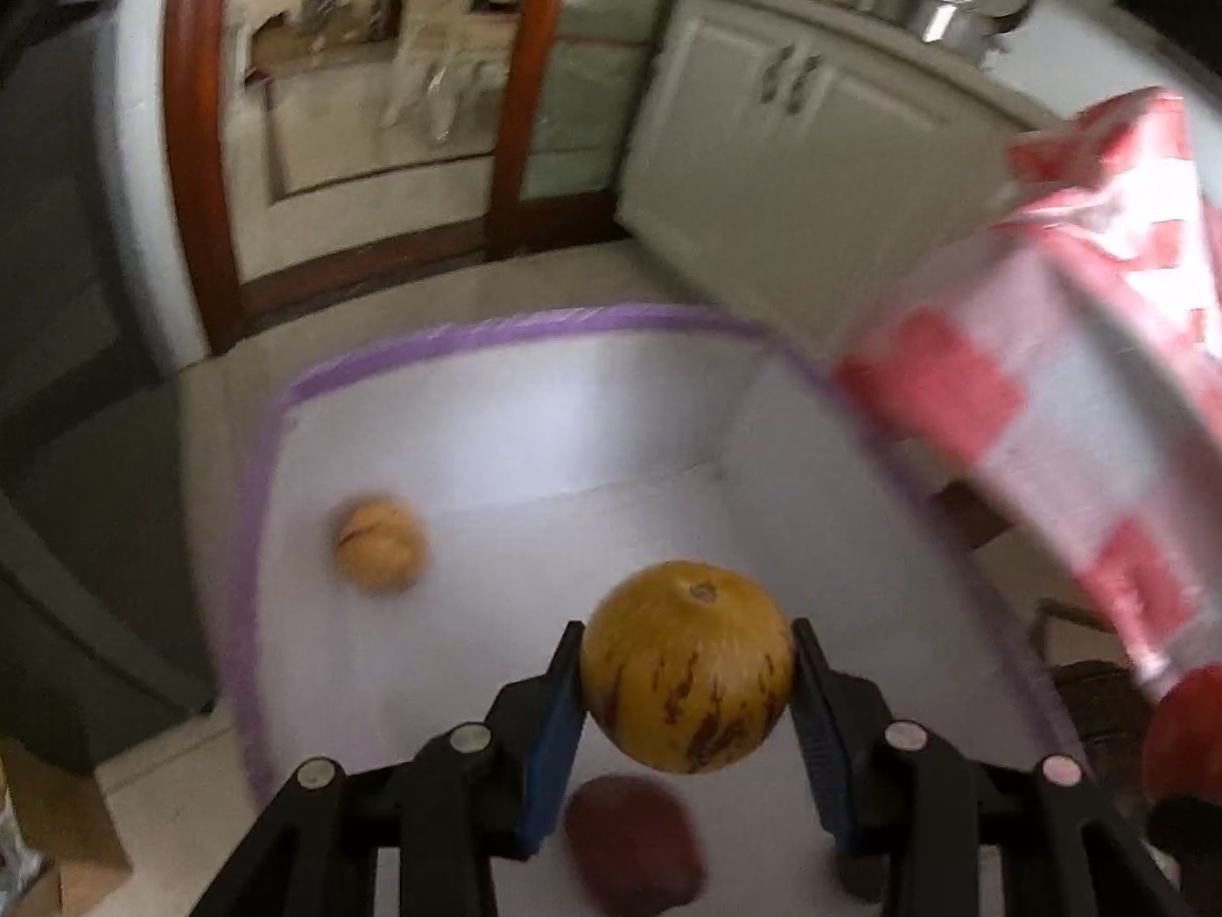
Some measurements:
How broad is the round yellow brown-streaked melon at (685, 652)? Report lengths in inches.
1.6 inches
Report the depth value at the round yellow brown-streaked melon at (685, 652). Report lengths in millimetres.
90 millimetres
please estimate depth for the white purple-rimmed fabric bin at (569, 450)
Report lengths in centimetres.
28.8 centimetres
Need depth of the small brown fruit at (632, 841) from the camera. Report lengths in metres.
0.170 metres
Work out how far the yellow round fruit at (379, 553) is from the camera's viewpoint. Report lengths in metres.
0.216 metres
